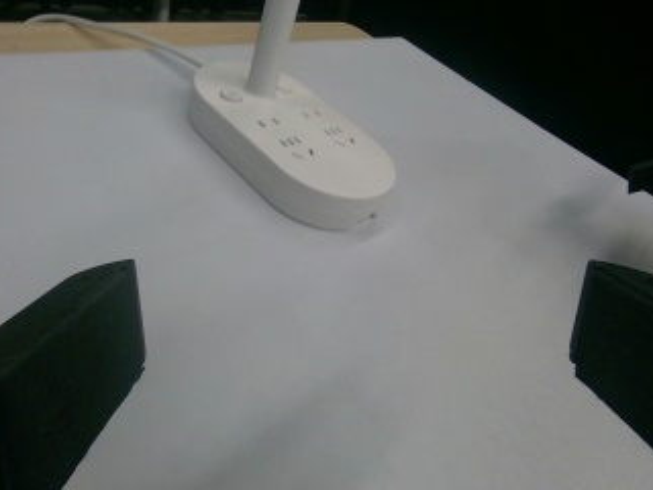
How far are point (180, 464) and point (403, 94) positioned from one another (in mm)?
448

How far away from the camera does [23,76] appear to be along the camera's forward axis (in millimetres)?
307

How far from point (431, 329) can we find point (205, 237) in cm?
14.5

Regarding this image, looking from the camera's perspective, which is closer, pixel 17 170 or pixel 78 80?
pixel 17 170

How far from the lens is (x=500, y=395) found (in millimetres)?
249

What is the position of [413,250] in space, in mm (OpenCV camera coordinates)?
(61, 4, 315)

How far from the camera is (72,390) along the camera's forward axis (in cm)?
6.4

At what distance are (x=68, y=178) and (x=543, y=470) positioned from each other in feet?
0.995

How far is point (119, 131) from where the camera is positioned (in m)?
0.299

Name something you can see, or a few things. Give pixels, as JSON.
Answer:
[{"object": "white cord", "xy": [113, 31]}]

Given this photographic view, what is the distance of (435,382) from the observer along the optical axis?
240mm

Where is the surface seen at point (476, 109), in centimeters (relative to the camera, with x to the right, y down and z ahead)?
(18.6, -16.9, 55.3)

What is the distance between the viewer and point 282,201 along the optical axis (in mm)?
287

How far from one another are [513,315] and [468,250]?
60 mm

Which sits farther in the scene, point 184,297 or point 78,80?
point 78,80

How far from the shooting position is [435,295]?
0.951 ft

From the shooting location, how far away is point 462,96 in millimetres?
564

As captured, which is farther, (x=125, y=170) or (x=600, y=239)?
(x=600, y=239)
